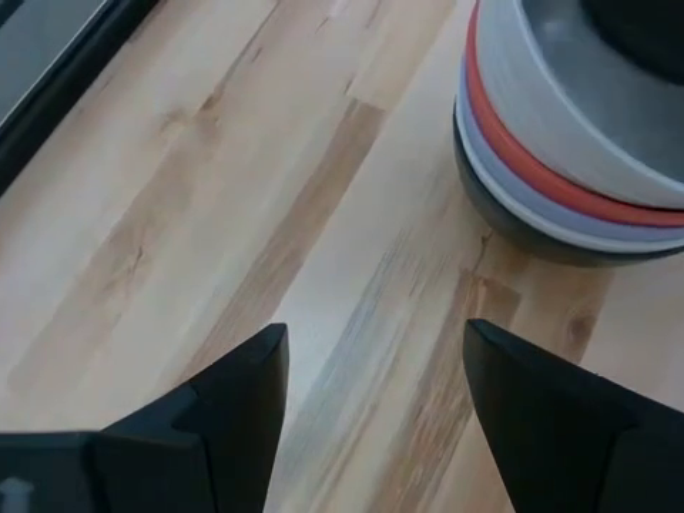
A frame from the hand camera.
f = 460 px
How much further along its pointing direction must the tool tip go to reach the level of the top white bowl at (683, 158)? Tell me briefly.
The top white bowl: 2.2 inches.
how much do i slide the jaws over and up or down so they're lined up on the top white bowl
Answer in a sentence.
Translate 4.1 inches to the right and 1.4 inches up.
